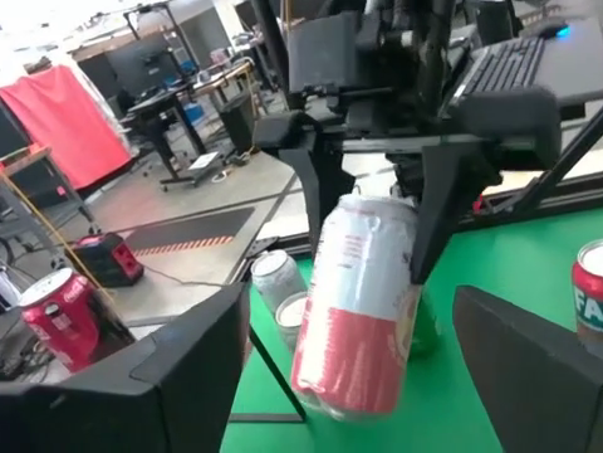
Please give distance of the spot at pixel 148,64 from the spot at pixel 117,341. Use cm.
407.0
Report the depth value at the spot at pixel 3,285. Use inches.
119.4
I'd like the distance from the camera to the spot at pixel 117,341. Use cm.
41.6
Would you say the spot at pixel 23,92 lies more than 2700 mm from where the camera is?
yes
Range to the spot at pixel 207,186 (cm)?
415.1
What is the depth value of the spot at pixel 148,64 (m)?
3.914
